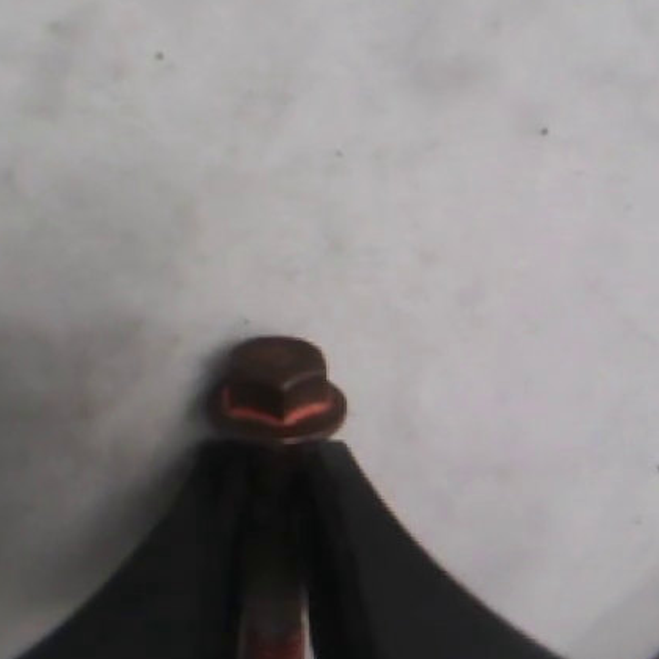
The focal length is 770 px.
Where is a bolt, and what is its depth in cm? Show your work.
Pixel: (280, 389)
Edge pixels: (211, 389), (341, 389)
Size in pixels = 341 - 211 = 130 px
True size: about 2.0 cm
Distance = focal length * true size / size in pixels = 770 * 2.0 / 130 = 11.8 cm
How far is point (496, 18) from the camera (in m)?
0.123
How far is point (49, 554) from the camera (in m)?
0.116
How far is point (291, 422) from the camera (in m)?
0.110
